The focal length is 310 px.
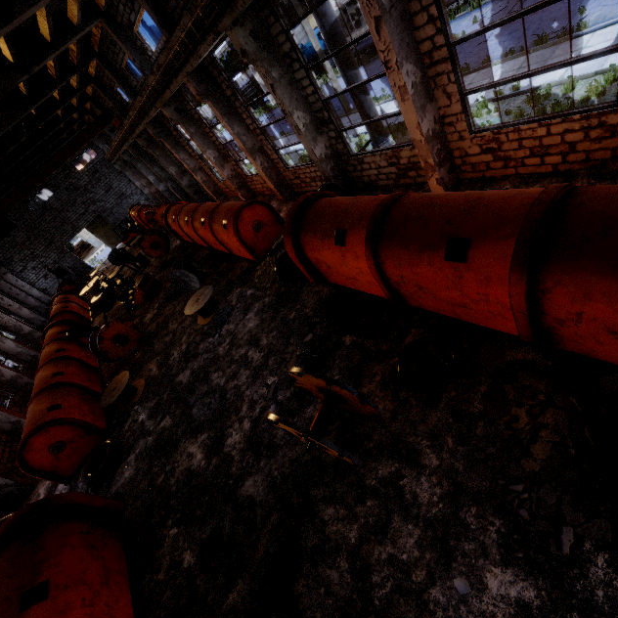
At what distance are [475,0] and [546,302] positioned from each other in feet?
80.7

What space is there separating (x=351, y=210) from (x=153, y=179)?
31.4m

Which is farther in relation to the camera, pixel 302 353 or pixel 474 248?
pixel 302 353

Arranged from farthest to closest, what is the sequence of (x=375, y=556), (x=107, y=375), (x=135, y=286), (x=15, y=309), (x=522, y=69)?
(x=15, y=309)
(x=135, y=286)
(x=107, y=375)
(x=522, y=69)
(x=375, y=556)

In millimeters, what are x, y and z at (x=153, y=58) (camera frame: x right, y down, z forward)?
(-7282, -11705, 14600)

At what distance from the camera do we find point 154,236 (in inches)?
893

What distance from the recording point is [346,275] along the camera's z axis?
8448 millimetres

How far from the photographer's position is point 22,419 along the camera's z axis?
15654 millimetres

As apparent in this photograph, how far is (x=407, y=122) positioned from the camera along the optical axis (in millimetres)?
7948

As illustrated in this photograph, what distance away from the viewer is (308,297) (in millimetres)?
10124

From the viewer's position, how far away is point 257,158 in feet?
48.2

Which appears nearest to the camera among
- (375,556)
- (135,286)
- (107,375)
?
(375,556)

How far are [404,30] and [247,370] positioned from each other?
9256mm

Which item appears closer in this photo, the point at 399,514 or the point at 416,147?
the point at 399,514

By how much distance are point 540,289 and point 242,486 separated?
6.98 meters

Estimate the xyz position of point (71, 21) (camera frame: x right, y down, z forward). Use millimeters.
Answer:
(-9994, -12132, 13185)

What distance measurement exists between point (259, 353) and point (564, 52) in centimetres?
1506

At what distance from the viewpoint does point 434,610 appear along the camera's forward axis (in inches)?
164

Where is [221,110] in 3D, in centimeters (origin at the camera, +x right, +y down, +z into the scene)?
(-372, -845, 1329)

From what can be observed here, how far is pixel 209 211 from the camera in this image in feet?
49.8

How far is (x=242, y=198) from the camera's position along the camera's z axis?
1951 cm

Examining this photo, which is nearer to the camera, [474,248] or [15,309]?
[474,248]

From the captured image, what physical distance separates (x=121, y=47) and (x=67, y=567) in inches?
774
